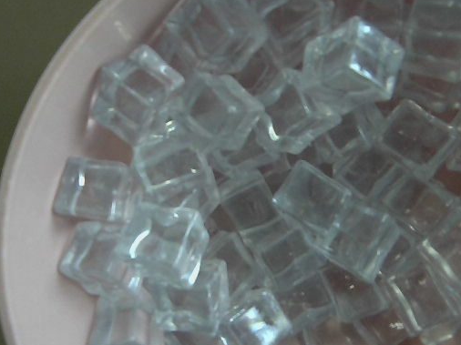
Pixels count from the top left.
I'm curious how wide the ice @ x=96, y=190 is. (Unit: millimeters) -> 26 millimeters
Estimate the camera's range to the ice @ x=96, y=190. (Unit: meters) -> 0.141 meters
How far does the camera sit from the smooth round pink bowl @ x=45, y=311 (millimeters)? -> 132 millimeters
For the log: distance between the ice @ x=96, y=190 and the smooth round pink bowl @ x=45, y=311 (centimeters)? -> 4.1 centimeters
